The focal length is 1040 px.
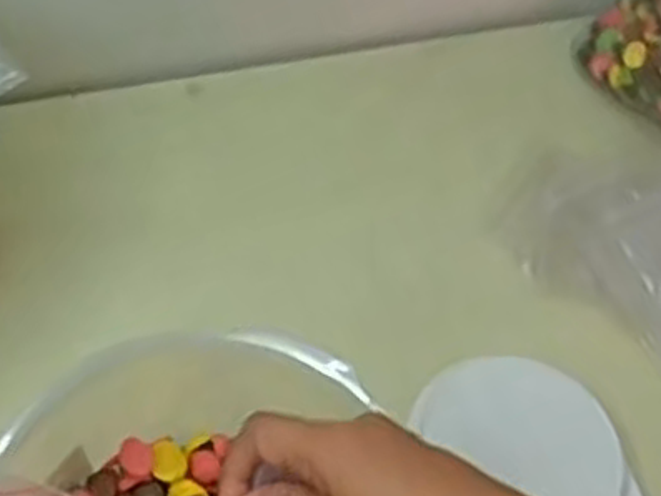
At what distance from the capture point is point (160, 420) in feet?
1.95

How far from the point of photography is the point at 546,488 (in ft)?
2.11

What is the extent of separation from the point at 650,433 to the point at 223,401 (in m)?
0.27

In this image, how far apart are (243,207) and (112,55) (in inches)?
6.19

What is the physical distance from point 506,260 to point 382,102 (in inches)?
6.24

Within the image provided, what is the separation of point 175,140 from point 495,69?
0.25 meters

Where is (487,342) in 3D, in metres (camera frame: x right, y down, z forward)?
(0.101, 0.060, 0.723)

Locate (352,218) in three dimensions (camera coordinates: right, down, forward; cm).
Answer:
(1.5, -2.2, 76.9)

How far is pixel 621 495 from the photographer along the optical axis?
65.0 cm

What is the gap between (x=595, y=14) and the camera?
849 mm

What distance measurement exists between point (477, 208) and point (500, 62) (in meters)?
0.13

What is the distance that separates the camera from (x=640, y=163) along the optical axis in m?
0.76

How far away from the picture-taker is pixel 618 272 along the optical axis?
725mm

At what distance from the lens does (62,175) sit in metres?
0.73

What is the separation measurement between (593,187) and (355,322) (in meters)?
0.19

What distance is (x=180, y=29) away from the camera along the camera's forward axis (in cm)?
77.1

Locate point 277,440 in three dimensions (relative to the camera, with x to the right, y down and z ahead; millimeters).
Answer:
(-22, 76, 430)

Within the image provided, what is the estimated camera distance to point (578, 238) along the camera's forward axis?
29.16 inches
